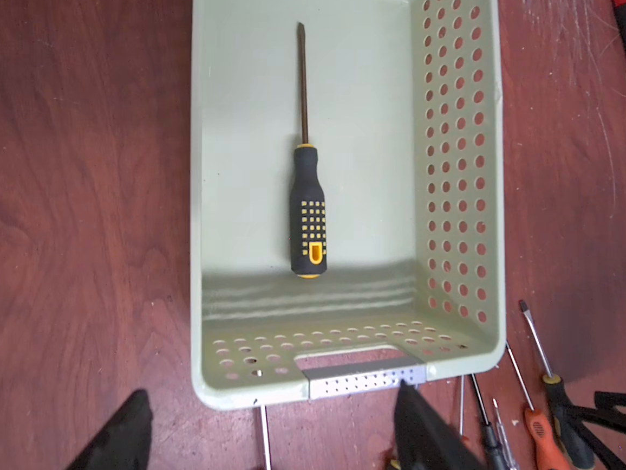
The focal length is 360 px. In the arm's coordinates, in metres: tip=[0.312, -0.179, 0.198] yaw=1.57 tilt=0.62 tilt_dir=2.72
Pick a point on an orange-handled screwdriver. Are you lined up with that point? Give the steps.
Orange-handled screwdriver: at (553, 466)
Going straight down, the gripper lands at: (202, 287)
Offset right in the picture ≈ 0.325 m
Offset up in the picture ≈ -0.167 m
Picture right, in the arm's axes = (cos(yaw), sin(yaw)) = (cos(1.57), sin(1.57)) = (0.001, 1.000)
Picture up, in the arm's axes = (-sin(yaw), cos(yaw)) = (-1.000, 0.001)
Move = offset right × picture right + offset up × picture up = 0.325 × (0.001, 1.000) + (-0.167) × (-1.000, 0.001) = (0.167, 0.325) m
Goal = tip + move = (0.312, -0.179) + (0.167, 0.325) = (0.479, 0.146) m
Length of the move = √(0.167² + 0.325²) = 0.365 m
Lined up (within 0.02 m)? 0.365 ≥ 0.02, so no
